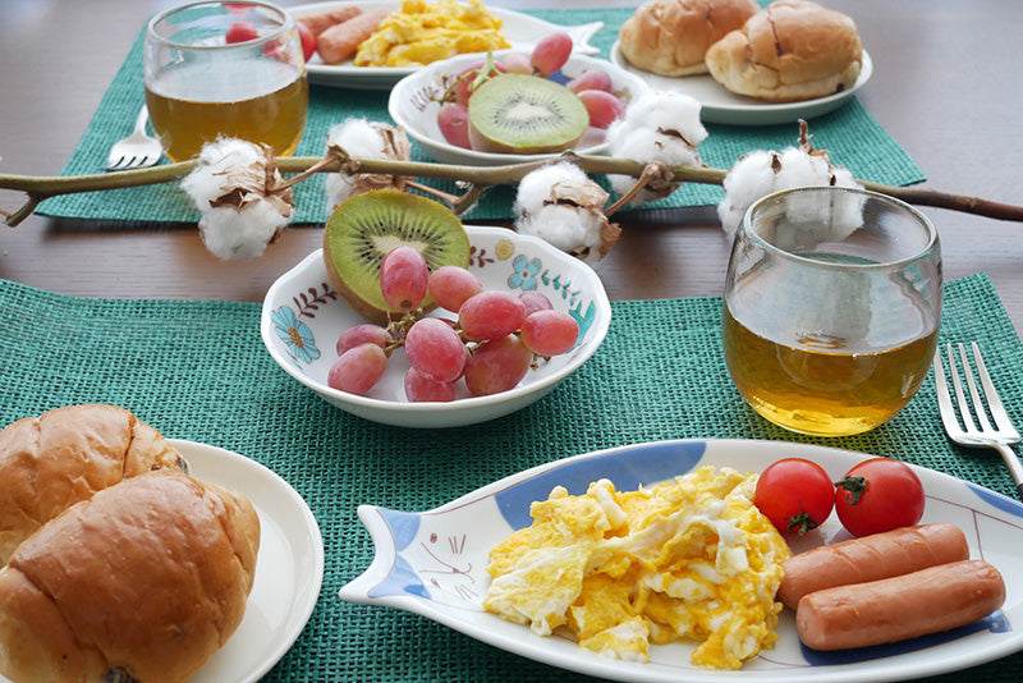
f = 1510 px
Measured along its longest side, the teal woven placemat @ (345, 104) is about 45 cm.
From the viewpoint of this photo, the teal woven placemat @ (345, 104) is 88 cm away.
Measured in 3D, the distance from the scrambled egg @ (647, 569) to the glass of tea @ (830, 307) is 12 cm.
